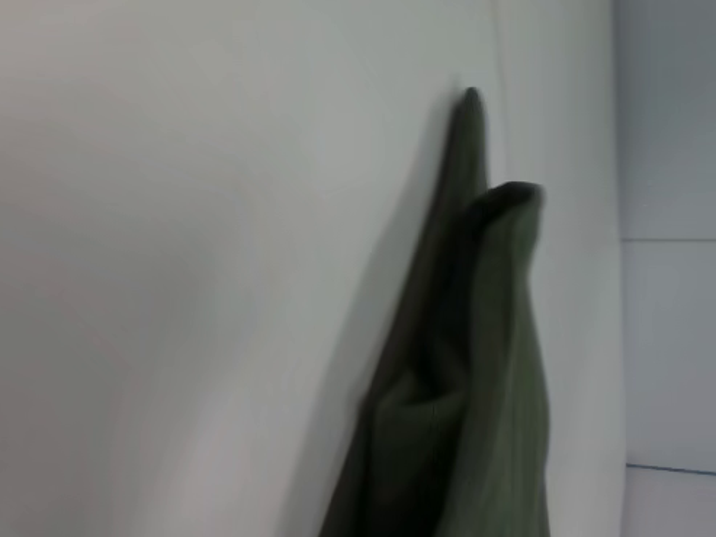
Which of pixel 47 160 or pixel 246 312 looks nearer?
pixel 47 160

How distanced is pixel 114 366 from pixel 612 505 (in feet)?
3.46

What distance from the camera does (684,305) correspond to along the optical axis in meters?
1.16

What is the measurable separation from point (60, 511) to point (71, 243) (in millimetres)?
38

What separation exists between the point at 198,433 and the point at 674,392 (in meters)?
1.18

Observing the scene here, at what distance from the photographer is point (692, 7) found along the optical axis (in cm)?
94.1

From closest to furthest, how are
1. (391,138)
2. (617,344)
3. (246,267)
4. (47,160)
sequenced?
(47,160) → (246,267) → (391,138) → (617,344)

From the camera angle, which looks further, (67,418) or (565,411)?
(565,411)

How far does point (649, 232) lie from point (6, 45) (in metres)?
1.07

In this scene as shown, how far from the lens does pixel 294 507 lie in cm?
20.1

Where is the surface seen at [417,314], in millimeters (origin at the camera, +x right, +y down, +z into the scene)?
(18, 14, 272)

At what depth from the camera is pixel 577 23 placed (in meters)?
0.69

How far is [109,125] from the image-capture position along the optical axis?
13.4 cm

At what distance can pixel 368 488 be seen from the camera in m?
0.24

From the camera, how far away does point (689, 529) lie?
4.095 feet

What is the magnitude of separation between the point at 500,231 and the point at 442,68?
0.215ft

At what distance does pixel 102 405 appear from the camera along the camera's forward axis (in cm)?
13.2

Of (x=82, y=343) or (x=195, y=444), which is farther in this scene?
(x=195, y=444)

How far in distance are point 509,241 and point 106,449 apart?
195 mm

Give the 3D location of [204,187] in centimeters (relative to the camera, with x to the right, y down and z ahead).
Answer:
(-2.8, -1.5, 16.1)

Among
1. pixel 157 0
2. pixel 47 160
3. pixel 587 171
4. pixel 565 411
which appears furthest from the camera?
pixel 587 171

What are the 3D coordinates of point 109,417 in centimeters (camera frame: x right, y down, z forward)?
(-3.8, 2.3, 13.4)

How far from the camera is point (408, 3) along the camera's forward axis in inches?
11.19
